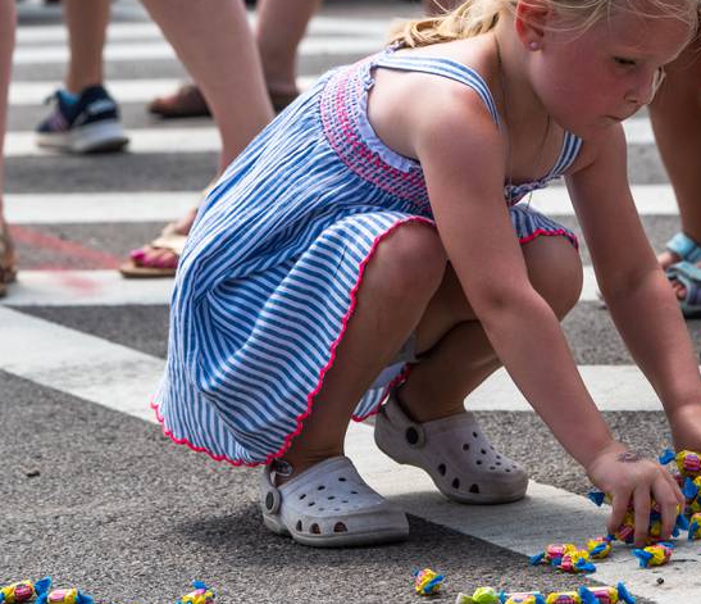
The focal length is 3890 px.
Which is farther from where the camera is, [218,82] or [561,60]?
[218,82]

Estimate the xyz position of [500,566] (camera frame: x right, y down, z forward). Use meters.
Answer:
(0.18, 0.32, 4.79)

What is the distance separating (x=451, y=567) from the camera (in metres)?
4.81

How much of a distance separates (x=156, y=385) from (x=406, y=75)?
5.64ft

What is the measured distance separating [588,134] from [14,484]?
1.21 metres

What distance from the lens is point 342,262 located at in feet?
16.5

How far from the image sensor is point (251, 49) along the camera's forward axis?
8254mm

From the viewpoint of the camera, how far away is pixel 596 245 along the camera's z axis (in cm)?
527

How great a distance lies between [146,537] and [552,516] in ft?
1.77

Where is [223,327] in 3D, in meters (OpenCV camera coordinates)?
(-0.17, 0.03, 5.31)

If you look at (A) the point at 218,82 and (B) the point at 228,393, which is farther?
(A) the point at 218,82

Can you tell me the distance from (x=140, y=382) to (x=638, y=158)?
14.2ft

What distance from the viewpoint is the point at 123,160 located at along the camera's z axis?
11.4 m

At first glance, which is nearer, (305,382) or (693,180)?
(305,382)

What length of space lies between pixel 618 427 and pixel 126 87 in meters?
8.43

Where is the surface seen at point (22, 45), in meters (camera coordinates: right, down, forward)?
(-1.43, -1.12, 17.00)

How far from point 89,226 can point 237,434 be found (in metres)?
4.54

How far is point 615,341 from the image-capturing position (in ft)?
23.5

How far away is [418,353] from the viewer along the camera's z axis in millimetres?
5430

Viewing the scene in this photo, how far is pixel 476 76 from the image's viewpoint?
16.3 feet

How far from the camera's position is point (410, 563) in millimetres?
4873
